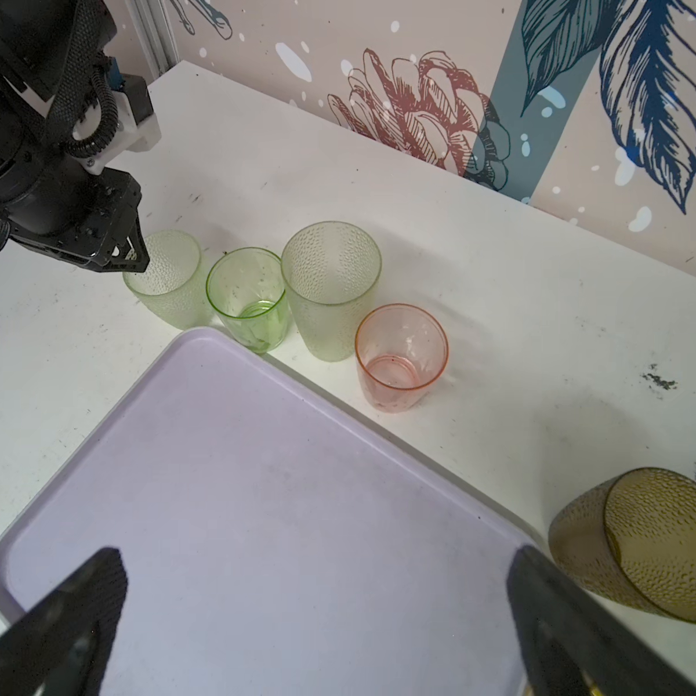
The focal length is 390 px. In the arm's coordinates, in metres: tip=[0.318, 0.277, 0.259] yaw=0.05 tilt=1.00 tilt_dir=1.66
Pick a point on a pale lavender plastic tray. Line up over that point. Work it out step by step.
Pale lavender plastic tray: at (316, 566)
Where the gripper would land: (333, 580)
Error right in the picture ≈ -0.014 m
Error up in the picture ≈ 0.009 m
Picture right, in the arm's axes = (cos(yaw), sin(yaw)) = (cos(0.05), sin(0.05)) = (0.999, 0.050)
Picture up, in the arm's axes = (-sin(yaw), cos(yaw)) = (-0.050, 0.999)
Move = error right · picture right + error up · picture up = -0.014 · (0.999, 0.050) + 0.009 · (-0.050, 0.999) = (-0.014, 0.008) m
Target = tip + move = (0.318, 0.277) + (-0.014, 0.008) = (0.304, 0.285) m
Length of the move = √((-0.014)² + 0.008²) = 0.016 m
Lined up before the move (within 0.02 m)? 0.016 < 0.02, so yes
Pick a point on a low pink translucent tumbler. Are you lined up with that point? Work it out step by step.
Low pink translucent tumbler: at (402, 349)
Where the gripper would land: (333, 580)
Error right in the picture ≈ 0.071 m
Error up in the picture ≈ 0.180 m
Picture right, in the arm's axes = (cos(yaw), sin(yaw)) = (cos(0.05), sin(0.05)) = (0.999, 0.050)
Picture up, in the arm's axes = (-sin(yaw), cos(yaw)) = (-0.050, 0.999)
Move = error right · picture right + error up · picture up = 0.071 · (0.999, 0.050) + 0.180 · (-0.050, 0.999) = (0.062, 0.183) m
Target = tip + move = (0.318, 0.277) + (0.062, 0.183) = (0.380, 0.460) m
Length of the move = √(0.062² + 0.183²) = 0.193 m
Lined up (within 0.02 m)? 0.193 ≥ 0.02, so no
